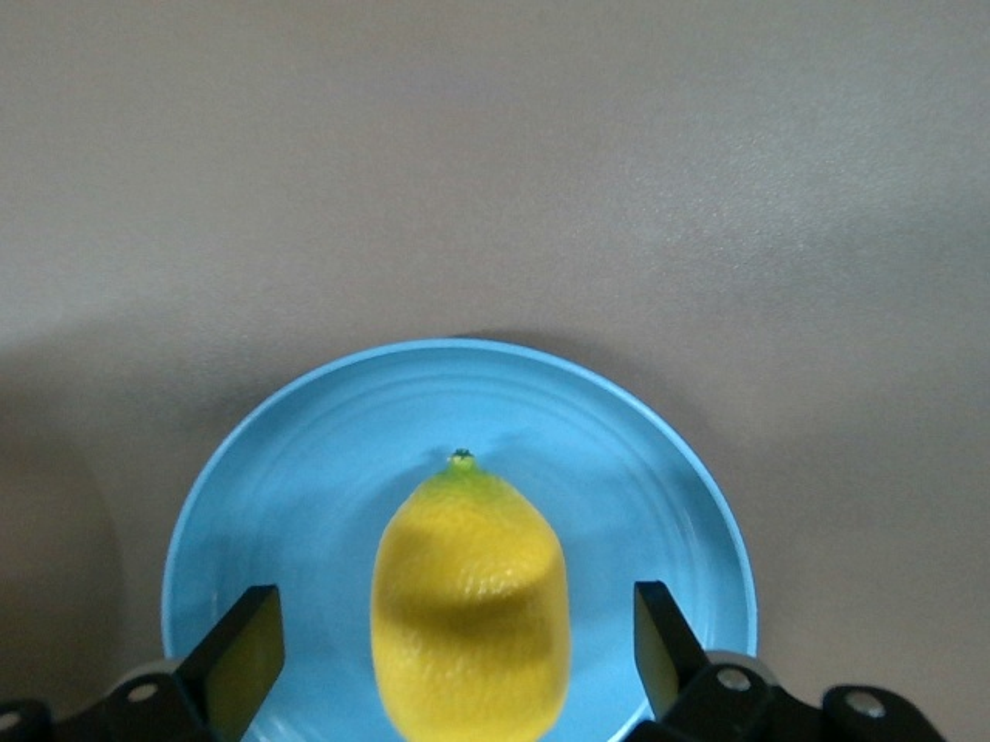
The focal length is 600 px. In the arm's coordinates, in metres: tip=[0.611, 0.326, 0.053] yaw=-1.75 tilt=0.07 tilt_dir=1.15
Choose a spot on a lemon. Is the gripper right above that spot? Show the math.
Lemon: at (467, 608)
Going straight down, the gripper lands at: (459, 591)
Error right in the picture ≈ 0.003 m
Error up in the picture ≈ 0.000 m
Picture right, in the arm's axes = (cos(yaw), sin(yaw)) = (cos(-1.75), sin(-1.75)) = (-0.178, -0.984)
Picture up, in the arm's axes = (-sin(yaw), cos(yaw)) = (0.984, -0.178)
Move = error right * picture right + error up * picture up = 0.003 * (-0.178, -0.984) + 0.000 * (0.984, -0.178) = (-0.001, -0.003) m
New position = tip + move = (0.611, 0.326) + (-0.001, -0.003) = (0.610, 0.323) m
Length of the move = sqrt((-0.001)^2 + (-0.003)^2) = 0.003 m
Lined up (within 0.02 m)? 0.003 < 0.02, so yes
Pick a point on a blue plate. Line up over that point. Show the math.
Blue plate: at (280, 481)
Going straight down, the gripper lands at: (459, 591)
Error right in the picture ≈ -0.067 m
Error up in the picture ≈ 0.019 m
Picture right, in the arm's axes = (cos(yaw), sin(yaw)) = (cos(-1.75), sin(-1.75)) = (-0.178, -0.984)
Picture up, in the arm's axes = (-sin(yaw), cos(yaw)) = (0.984, -0.178)
Move = error right * picture right + error up * picture up = -0.067 * (-0.178, -0.984) + 0.019 * (0.984, -0.178) = (0.031, 0.063) m
New position = tip + move = (0.611, 0.326) + (0.031, 0.063) = (0.642, 0.389) m
Length of the move = sqrt(0.031^2 + 0.063^2) = 0.070 m
Lined up to begin with (within 0.02 m)? 0.070 >= 0.02, so no
